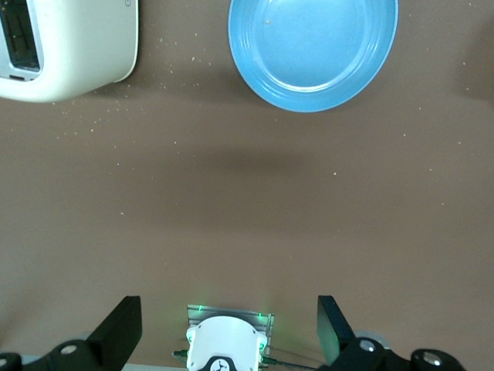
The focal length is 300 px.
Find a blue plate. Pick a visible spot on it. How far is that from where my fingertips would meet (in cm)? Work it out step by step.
Where the fingertips would meet: at (231, 302), depth ≈ 16.4 cm
Blue plate: at (307, 54), depth ≈ 38.4 cm
Ahead = object depth − fingertip depth = 38.4 − 16.4 = 22.0 cm
Right of the fingertips ≈ 8.5 cm
Down from the fingertips ≈ -23.6 cm
Distance = √(ahead² + right² + down²) = √(22.0² + 8.5² + (-23.6)²) = 33.4 cm
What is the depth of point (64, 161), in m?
0.49
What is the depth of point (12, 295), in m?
0.68
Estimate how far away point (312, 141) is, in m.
0.45
